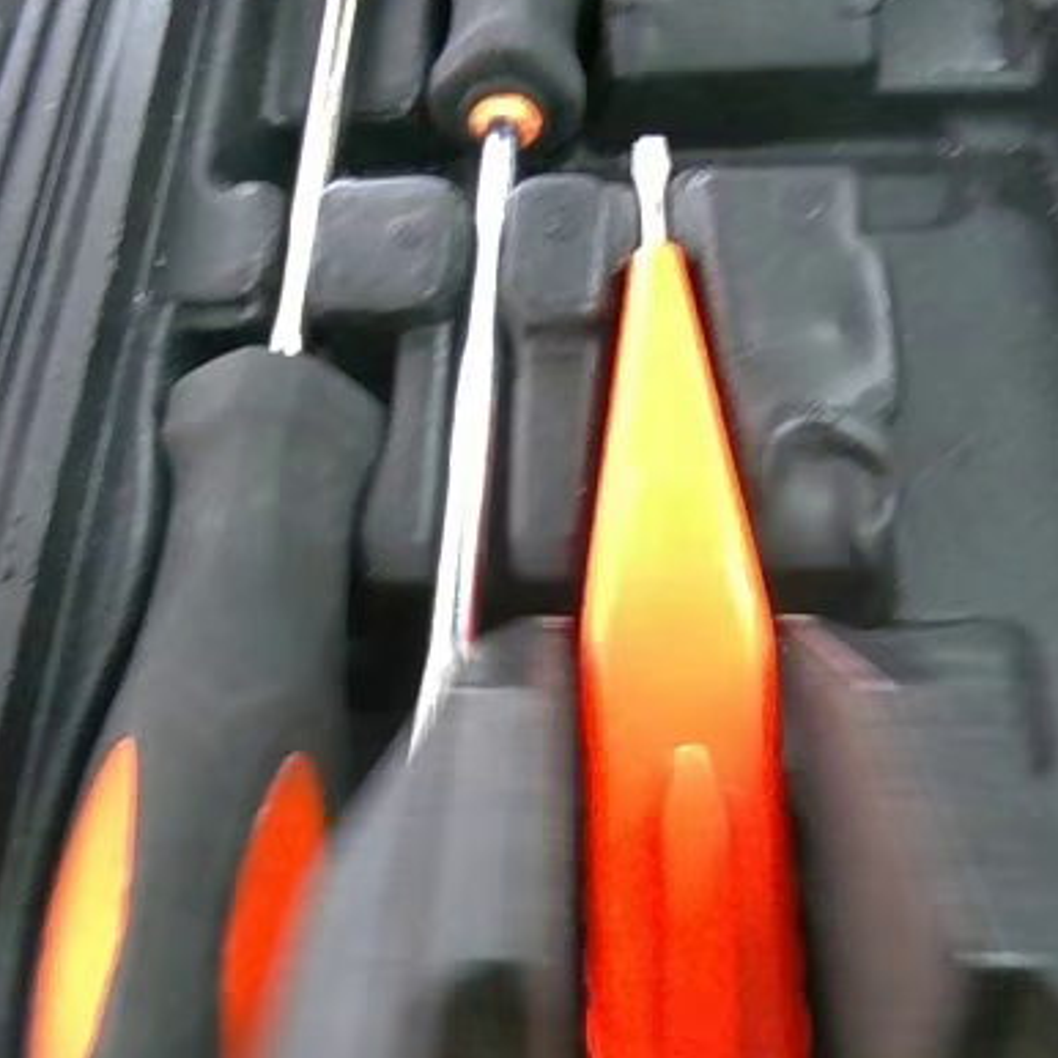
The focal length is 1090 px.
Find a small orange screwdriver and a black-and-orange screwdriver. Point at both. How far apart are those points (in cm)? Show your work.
Small orange screwdriver: pixel (700, 1023), depth: about 7.7 cm
Black-and-orange screwdriver: pixel (198, 823), depth: about 9.4 cm
Gap across the image: about 4.3 cm
Depth gap = 9.4 - 7.7 = 1.7 cm
Total distance = sqrt(gap across the image^2 + depth gap^2) = sqrt(4.3^2 + 1.7^2) = 4.6 cm
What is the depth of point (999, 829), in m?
0.07
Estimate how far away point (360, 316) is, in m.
0.12
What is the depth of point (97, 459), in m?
0.11
